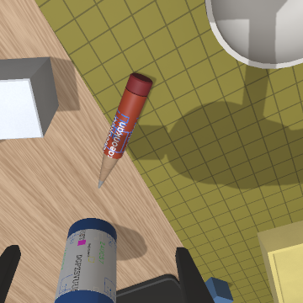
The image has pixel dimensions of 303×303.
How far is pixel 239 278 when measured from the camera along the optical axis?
35.4cm

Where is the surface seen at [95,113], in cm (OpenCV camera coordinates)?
(-4.6, -3.1, 21.6)

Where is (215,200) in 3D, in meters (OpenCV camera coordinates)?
(0.063, 0.049, 0.280)

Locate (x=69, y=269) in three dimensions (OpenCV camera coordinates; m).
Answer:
(-0.071, 0.102, 0.229)

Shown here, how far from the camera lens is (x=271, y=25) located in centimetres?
19.2

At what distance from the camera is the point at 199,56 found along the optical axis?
202 mm

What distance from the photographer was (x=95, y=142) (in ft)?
0.756

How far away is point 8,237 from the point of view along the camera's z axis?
0.281 meters

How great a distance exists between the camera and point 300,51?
0.184 meters

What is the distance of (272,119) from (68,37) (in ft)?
0.566

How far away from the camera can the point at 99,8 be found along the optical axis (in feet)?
0.583

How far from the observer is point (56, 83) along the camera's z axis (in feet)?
0.656

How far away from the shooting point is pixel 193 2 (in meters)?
0.183
